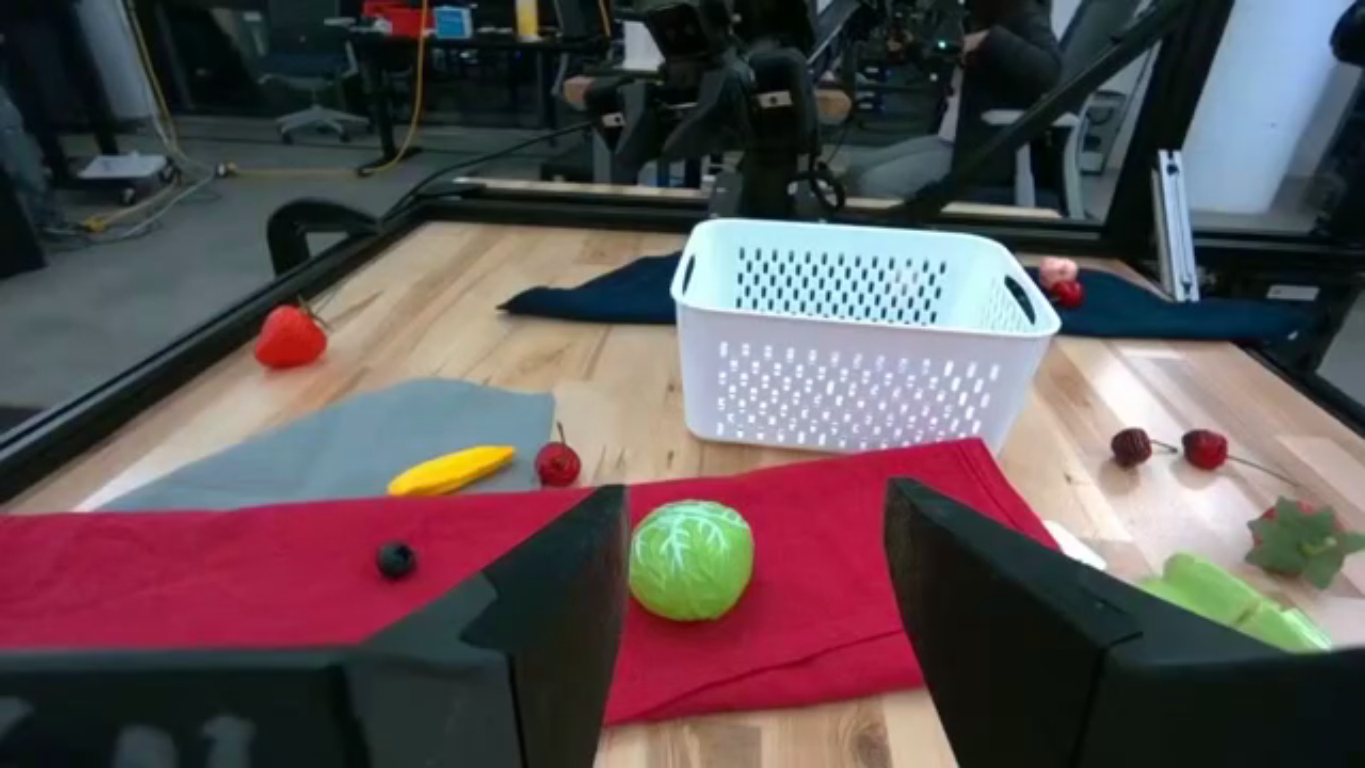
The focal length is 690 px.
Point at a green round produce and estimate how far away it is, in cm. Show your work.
Position in the image: (694, 536)
Edge pixels: (692, 502), (692, 619)
Span in the image = 619 − 502 = 117 px
Physical span ≈ 4.1 cm
Distance = focal length × physical span ÷ span in the image = 690 × 4.1 ÷ 117 = 24.2 cm
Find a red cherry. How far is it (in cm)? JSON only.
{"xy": [557, 459], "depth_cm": 34.8}
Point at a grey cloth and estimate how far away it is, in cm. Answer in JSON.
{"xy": [333, 457], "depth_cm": 34.8}
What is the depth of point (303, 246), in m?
0.636
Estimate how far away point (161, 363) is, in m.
0.410
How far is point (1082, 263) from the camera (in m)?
0.674
